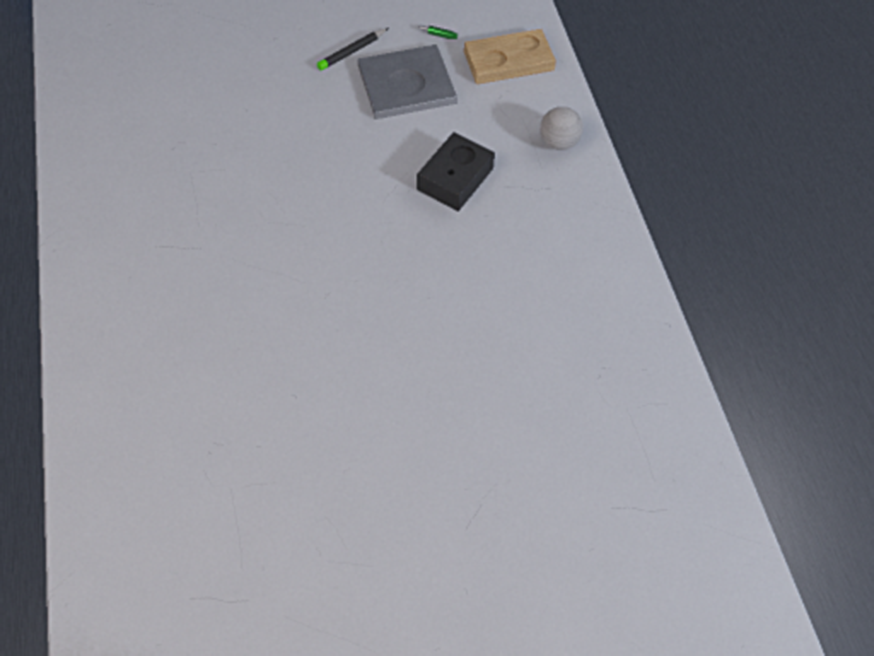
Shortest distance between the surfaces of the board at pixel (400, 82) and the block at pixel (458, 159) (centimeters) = 5.7
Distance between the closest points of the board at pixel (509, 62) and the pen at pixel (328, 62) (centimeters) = 8.6
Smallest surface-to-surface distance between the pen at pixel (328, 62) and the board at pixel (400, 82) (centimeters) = 1.5
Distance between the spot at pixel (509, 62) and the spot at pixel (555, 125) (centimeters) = 11.8
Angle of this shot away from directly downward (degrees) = 31
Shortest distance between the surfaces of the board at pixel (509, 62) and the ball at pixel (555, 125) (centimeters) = 7.6
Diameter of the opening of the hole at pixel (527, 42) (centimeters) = 2.5
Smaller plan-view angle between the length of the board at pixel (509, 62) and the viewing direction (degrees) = 74
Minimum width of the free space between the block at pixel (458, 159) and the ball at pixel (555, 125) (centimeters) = 5.4
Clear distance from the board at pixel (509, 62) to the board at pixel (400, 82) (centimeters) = 2.7
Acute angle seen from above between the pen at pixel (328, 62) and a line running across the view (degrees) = 40
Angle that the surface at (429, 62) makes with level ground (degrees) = 0
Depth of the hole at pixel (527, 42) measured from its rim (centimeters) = 0.4
